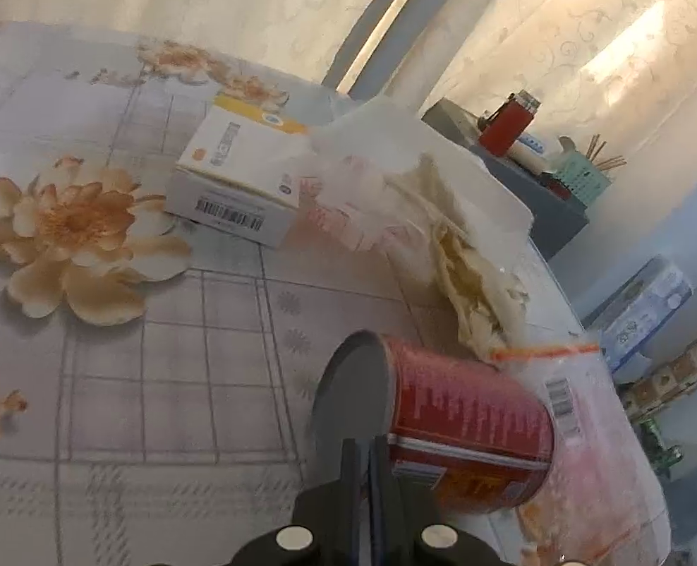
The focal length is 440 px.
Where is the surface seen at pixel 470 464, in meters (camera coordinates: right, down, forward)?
(0.042, 0.060, 0.133)

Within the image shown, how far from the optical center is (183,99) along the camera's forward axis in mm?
328

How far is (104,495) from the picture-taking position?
0.120m

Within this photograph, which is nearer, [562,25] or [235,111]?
[235,111]

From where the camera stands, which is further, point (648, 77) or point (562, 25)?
point (648, 77)

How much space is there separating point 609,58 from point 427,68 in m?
0.683

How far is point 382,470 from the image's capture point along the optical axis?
97 mm

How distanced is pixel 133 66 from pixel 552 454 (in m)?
0.429

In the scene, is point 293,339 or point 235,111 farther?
point 235,111

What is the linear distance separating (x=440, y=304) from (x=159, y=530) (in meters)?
0.231

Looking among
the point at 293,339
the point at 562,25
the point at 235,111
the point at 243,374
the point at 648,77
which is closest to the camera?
the point at 243,374

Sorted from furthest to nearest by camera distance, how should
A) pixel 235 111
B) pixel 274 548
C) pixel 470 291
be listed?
1. pixel 235 111
2. pixel 470 291
3. pixel 274 548

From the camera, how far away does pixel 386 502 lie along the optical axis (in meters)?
0.083

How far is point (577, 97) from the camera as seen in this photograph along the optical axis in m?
1.221

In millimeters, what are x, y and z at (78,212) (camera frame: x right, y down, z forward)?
(-142, -43, 197)

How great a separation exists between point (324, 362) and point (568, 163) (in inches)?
48.54

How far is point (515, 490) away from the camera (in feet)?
0.469

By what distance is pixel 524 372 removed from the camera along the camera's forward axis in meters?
0.238

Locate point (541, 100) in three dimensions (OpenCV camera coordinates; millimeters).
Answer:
(617, -618, 1235)

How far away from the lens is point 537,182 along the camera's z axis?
1.103 meters

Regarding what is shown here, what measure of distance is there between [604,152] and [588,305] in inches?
21.72

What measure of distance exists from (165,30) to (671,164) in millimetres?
1495

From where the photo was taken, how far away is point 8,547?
3.45 inches
